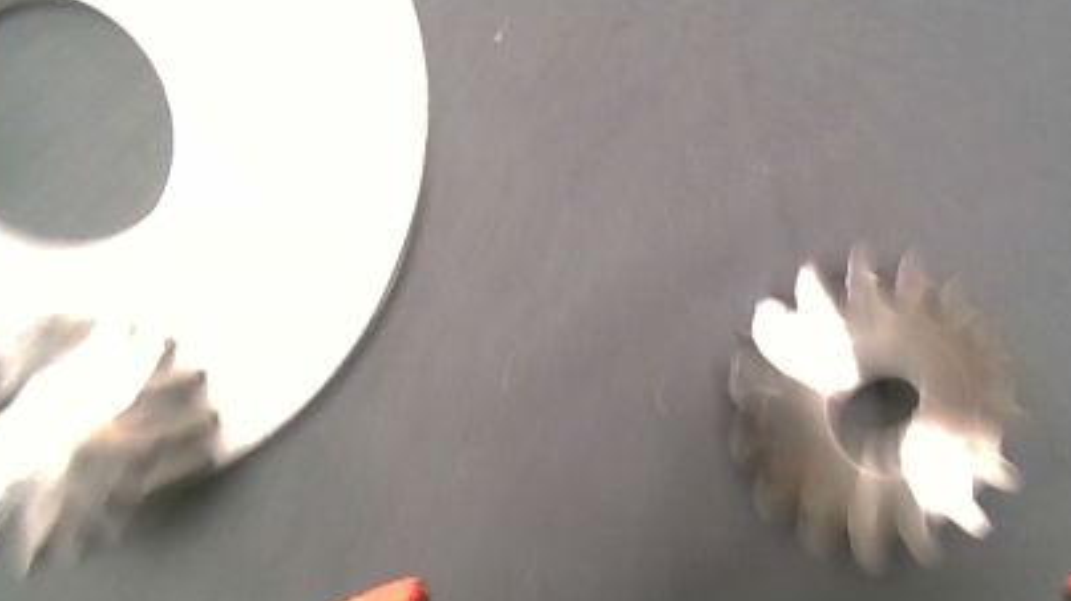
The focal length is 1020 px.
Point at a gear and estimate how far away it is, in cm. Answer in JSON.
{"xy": [875, 389], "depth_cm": 19.3}
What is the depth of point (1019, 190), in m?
0.195
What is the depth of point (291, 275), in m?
0.189
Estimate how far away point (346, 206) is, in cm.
18.9
